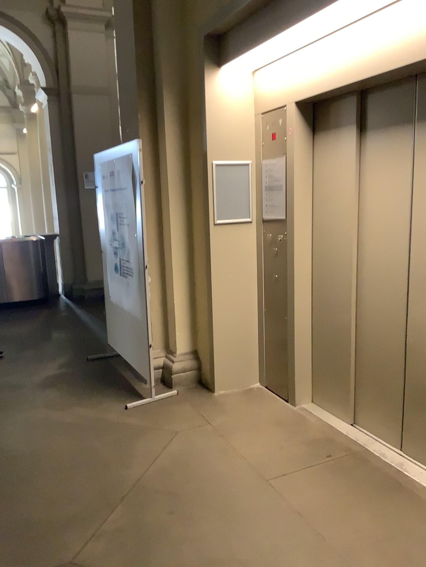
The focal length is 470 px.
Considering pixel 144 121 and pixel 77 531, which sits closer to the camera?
pixel 77 531

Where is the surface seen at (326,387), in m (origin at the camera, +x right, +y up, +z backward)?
(0.79, -0.74, -3.32)

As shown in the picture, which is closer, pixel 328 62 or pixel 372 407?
pixel 328 62

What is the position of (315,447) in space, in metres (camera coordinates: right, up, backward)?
(0.61, -1.00, -2.86)

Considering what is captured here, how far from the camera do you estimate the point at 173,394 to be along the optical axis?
146 inches

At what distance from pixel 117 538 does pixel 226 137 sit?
2.62 m

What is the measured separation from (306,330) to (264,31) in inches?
76.4

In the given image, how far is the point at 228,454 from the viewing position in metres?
2.82

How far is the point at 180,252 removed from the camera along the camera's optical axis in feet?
12.7

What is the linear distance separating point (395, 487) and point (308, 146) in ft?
6.91

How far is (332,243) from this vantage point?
10.2ft

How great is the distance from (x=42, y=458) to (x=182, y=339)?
1.50m

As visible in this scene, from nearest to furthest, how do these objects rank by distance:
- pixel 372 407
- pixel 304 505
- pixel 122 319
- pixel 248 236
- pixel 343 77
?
pixel 304 505, pixel 343 77, pixel 372 407, pixel 248 236, pixel 122 319

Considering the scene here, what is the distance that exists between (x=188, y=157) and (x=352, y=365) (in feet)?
6.50

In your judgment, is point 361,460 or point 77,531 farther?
point 361,460

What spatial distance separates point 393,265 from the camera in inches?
106

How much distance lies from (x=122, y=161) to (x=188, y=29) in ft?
3.56

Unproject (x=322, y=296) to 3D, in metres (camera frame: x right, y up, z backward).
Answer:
(0.75, -0.10, -3.27)

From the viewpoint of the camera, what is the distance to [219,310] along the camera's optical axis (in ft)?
11.9

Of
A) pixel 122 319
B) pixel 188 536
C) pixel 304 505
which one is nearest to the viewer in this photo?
pixel 188 536

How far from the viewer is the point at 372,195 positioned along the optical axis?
108 inches

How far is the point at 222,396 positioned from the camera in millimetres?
3668

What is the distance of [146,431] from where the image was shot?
3115mm
